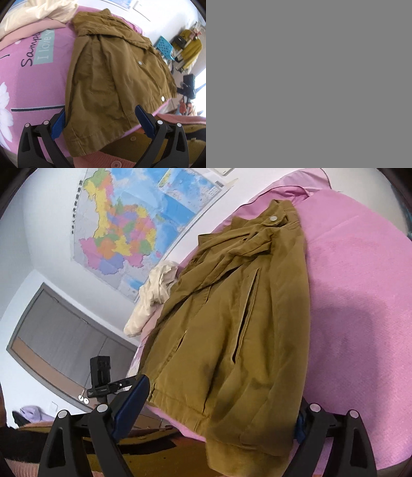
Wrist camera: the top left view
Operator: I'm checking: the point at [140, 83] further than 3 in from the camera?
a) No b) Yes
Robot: b
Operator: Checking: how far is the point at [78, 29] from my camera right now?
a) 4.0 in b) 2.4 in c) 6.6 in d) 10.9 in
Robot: c
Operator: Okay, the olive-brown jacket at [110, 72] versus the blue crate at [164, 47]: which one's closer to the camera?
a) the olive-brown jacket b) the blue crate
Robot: a
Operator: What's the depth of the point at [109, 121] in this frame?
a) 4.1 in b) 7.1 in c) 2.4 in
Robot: a
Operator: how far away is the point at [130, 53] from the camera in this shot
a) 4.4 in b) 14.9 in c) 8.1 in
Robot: c
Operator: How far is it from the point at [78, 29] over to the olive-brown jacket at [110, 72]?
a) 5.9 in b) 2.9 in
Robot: a
